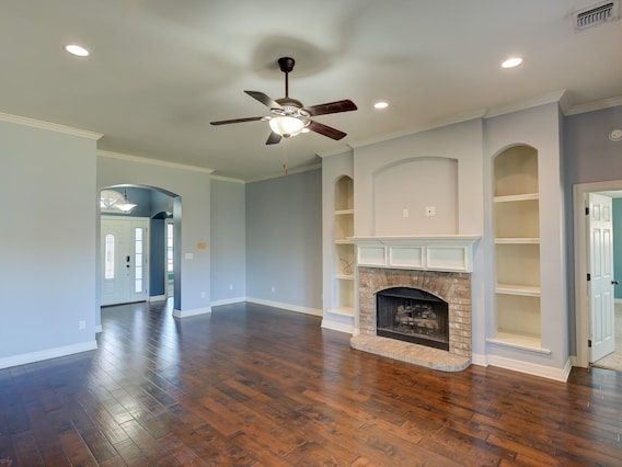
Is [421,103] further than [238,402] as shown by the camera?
Yes

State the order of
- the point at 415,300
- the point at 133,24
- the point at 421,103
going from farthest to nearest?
1. the point at 415,300
2. the point at 421,103
3. the point at 133,24

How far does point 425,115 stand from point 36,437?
201 inches

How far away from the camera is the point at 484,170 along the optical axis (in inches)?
167

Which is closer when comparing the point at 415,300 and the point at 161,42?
the point at 161,42

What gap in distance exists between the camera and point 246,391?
11.4 feet

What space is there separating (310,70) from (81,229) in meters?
3.96

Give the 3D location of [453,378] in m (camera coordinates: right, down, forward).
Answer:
(1.60, 1.63, 3.78)

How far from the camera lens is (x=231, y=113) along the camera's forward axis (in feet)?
13.7

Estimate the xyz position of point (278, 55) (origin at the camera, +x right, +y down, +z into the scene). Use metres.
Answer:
(-0.28, -1.54, 2.89)

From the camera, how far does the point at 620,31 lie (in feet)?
8.61

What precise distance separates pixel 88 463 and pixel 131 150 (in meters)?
4.81

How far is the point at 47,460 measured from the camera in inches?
92.8

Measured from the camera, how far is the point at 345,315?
225 inches

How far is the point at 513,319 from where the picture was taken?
4.54 m

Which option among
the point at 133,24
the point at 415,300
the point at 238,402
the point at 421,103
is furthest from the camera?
the point at 415,300

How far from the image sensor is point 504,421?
2.88 meters

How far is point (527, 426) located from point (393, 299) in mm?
2481

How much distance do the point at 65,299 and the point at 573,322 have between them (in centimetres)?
667

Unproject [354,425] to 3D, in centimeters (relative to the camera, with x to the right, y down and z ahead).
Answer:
(36, 161, 281)

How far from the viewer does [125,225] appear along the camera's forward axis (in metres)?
8.61

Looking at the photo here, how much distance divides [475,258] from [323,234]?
2.67 meters

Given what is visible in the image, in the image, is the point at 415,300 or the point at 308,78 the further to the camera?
the point at 415,300
